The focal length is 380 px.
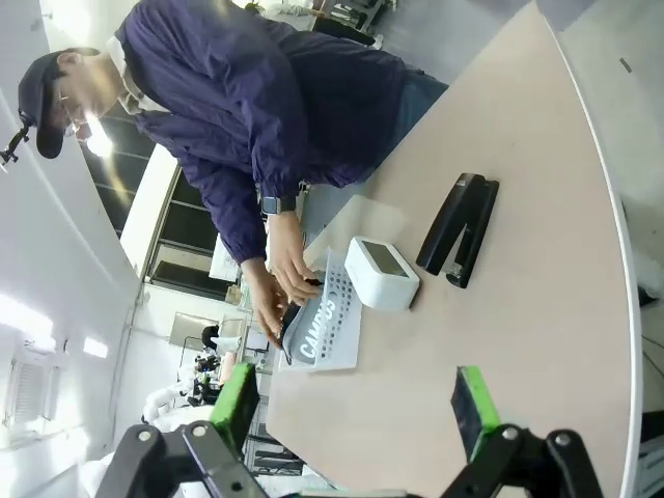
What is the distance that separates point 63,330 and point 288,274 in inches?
130.50

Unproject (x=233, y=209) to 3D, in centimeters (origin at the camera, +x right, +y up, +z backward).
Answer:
(-22.7, 10.9, -83.9)

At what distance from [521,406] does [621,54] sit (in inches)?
55.44

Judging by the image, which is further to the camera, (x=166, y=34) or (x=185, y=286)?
(x=185, y=286)

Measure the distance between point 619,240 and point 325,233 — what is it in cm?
82.4

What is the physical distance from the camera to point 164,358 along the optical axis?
17.010 feet

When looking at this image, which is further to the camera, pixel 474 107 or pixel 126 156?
pixel 126 156

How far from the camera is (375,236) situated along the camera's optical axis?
665 millimetres

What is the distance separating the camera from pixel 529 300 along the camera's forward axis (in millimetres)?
291

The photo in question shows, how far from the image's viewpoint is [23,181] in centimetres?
184.7

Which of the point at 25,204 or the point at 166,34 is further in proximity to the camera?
the point at 25,204

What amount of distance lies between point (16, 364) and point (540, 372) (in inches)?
121.64

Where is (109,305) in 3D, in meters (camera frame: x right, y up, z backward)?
(-2.799, -0.616, -4.112)

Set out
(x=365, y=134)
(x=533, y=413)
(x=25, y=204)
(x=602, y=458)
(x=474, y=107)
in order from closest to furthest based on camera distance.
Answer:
(x=602, y=458) < (x=533, y=413) < (x=474, y=107) < (x=365, y=134) < (x=25, y=204)

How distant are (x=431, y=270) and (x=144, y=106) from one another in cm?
71.7

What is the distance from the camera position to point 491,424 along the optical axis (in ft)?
0.315

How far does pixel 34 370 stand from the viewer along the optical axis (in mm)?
2246

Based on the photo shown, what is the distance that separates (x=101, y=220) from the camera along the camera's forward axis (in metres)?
3.400

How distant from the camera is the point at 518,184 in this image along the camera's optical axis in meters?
0.334

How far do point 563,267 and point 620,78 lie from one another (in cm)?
126.4

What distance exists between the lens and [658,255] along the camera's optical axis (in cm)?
79.1

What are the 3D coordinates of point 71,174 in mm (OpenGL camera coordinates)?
(-2156, 672, -2519)

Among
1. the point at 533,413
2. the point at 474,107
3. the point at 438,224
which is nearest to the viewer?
the point at 533,413
